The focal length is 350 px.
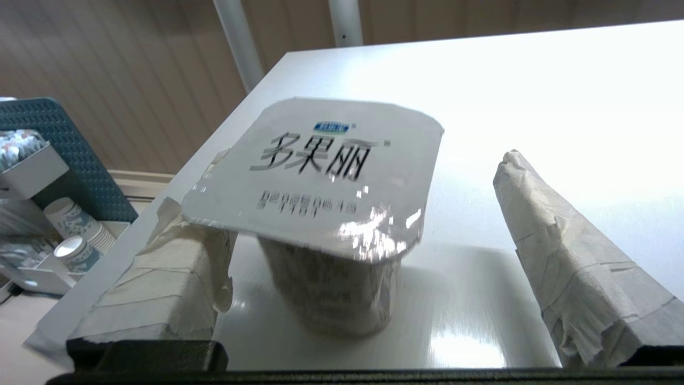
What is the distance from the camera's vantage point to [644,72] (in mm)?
221

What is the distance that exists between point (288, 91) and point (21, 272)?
34.60 inches

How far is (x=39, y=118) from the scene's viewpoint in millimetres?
640

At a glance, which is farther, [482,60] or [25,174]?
[25,174]

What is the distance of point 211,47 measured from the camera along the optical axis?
0.721m

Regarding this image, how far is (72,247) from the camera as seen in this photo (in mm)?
696

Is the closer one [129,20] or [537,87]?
[537,87]

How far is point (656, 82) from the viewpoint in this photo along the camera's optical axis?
21.1 centimetres

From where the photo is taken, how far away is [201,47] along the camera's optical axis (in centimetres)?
72.8

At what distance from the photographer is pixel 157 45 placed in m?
0.755

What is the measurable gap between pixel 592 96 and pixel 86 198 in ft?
2.981

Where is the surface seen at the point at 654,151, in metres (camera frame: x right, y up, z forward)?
(0.153, 0.021, 0.169)

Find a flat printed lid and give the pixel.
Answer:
[320, 176]

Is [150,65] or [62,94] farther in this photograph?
[62,94]

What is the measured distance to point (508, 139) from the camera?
197mm

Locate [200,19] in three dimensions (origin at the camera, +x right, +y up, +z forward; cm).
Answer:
(-28.2, 34.7, 68.4)

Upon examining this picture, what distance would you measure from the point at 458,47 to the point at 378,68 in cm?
7.3

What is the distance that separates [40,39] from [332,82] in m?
0.976
